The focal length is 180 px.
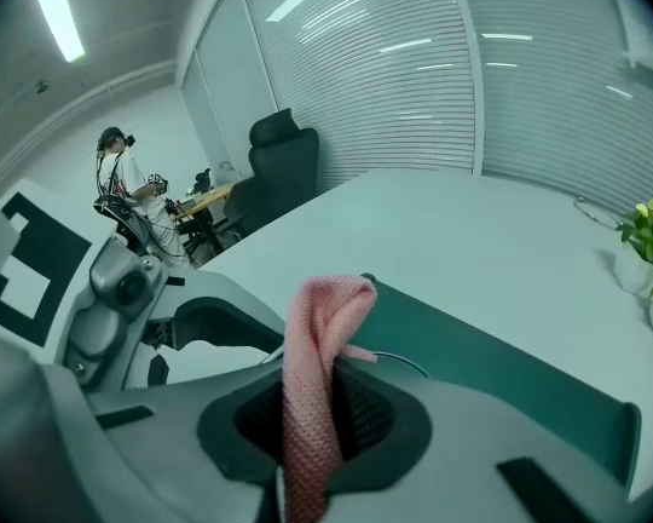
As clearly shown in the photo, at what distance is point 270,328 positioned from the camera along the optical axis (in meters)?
0.12

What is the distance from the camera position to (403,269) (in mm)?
250

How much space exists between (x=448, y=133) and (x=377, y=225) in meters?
0.53

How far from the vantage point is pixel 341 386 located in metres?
0.08

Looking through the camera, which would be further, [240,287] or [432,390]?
[240,287]

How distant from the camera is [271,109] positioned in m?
0.96

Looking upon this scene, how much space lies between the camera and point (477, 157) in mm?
481

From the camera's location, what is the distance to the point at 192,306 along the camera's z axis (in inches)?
3.71

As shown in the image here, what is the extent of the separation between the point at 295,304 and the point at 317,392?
4.5 centimetres

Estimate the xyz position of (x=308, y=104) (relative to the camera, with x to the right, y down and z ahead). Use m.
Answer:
(-0.090, -0.828, 0.785)

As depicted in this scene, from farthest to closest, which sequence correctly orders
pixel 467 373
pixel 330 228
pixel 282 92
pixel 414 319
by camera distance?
pixel 282 92 > pixel 330 228 > pixel 414 319 > pixel 467 373

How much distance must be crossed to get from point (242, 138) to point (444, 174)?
1631 millimetres

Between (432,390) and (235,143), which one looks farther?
(235,143)

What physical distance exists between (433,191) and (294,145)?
76.7 centimetres

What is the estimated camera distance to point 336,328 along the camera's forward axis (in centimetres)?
9.6

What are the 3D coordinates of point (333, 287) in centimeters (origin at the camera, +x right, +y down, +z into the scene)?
(0.4, 1.5, 10.1)

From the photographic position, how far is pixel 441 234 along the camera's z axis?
0.959 feet

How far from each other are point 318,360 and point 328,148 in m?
1.05

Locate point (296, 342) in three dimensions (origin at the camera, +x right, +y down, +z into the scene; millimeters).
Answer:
(-14, 38, 81)

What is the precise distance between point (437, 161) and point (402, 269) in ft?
2.03

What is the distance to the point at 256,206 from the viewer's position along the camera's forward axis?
1.14 metres

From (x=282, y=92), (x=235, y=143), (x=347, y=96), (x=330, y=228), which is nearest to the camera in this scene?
(x=330, y=228)

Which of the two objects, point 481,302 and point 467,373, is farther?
point 481,302
